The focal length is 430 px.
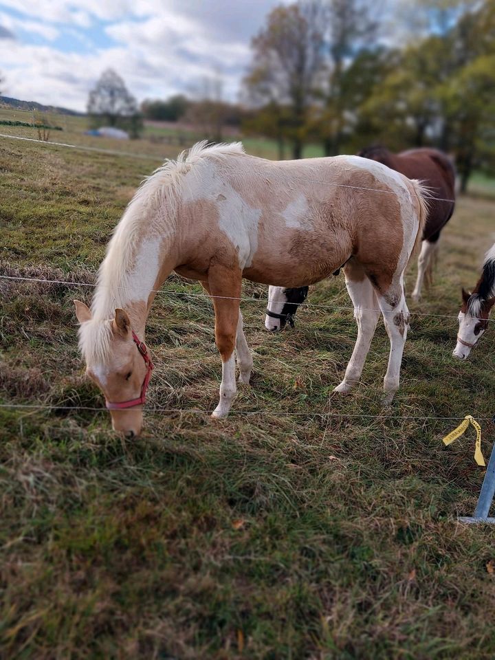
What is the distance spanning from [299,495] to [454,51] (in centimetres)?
323

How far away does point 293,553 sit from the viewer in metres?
2.30

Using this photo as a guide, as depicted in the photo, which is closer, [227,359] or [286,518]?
[286,518]

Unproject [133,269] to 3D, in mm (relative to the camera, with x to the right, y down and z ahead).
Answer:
(-701, -371, 2645)

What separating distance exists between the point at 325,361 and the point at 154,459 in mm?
2139

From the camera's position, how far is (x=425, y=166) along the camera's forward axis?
243 inches

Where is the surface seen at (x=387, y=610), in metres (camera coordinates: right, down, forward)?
(0.71, 1.41, 2.16)

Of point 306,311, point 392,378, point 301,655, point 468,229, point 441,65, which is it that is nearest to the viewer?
point 301,655

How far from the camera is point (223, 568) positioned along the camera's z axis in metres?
2.17

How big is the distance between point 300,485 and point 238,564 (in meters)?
0.71

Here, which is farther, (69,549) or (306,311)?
(306,311)

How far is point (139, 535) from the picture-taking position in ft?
7.09

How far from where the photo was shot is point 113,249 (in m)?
2.65

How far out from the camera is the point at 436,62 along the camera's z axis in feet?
9.89

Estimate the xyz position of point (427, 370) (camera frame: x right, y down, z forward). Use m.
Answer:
(1.88, 0.43, 4.50)

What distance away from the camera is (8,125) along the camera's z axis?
9.24ft

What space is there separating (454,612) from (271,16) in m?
4.02

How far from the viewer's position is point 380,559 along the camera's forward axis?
237 cm

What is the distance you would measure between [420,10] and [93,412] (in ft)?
11.9

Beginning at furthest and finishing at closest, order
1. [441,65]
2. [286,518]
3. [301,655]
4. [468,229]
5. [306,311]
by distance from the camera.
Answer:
[468,229] > [306,311] > [441,65] > [286,518] > [301,655]

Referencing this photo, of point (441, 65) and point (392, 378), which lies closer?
point (441, 65)

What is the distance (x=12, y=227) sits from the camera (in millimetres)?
3090

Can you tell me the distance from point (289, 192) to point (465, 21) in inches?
65.4
